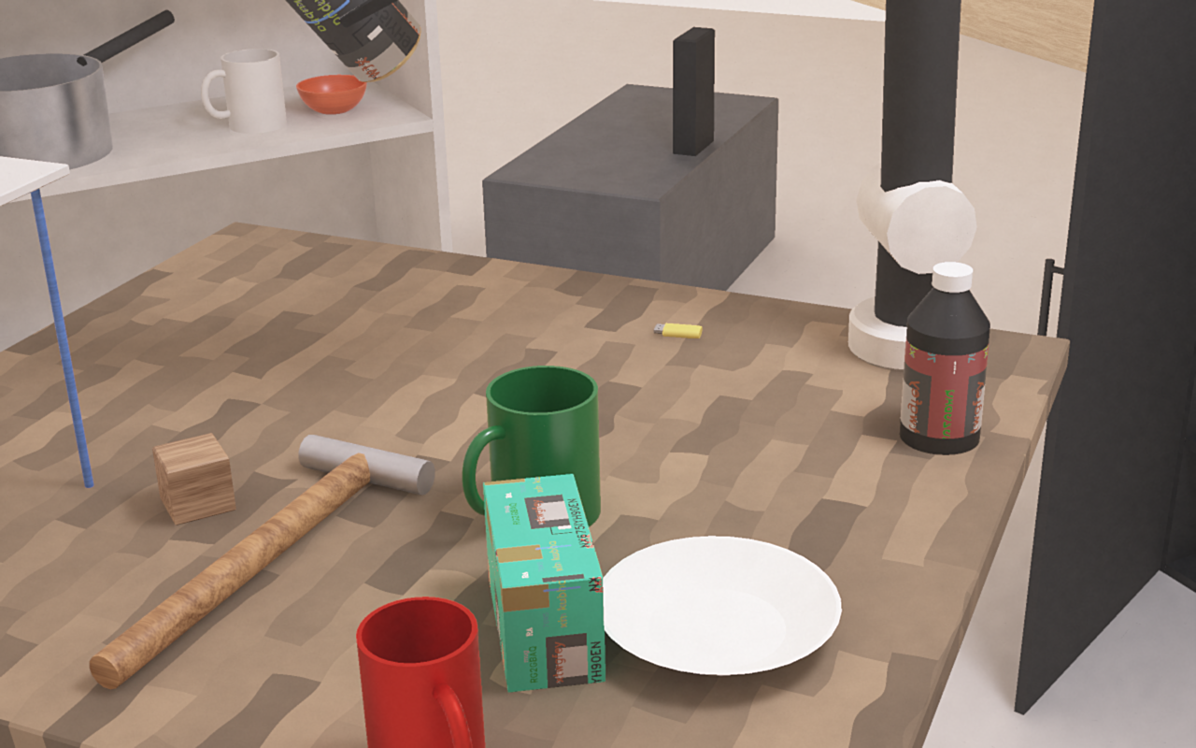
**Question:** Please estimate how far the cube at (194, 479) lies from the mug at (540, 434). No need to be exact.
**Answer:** Looks like 27cm.

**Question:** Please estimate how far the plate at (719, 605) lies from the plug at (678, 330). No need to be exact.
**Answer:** Looks like 45cm.

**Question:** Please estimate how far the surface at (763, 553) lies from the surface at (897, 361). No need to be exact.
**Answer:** Looks like 36cm.

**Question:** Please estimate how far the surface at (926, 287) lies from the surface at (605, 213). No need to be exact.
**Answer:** Looks like 161cm.

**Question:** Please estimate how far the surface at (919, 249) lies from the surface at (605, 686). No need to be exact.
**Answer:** Looks like 54cm.

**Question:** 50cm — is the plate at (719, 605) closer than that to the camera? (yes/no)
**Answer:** No.

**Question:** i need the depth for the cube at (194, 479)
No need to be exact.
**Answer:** Roughly 118cm.

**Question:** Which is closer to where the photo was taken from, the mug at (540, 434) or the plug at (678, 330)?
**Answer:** That's the mug.

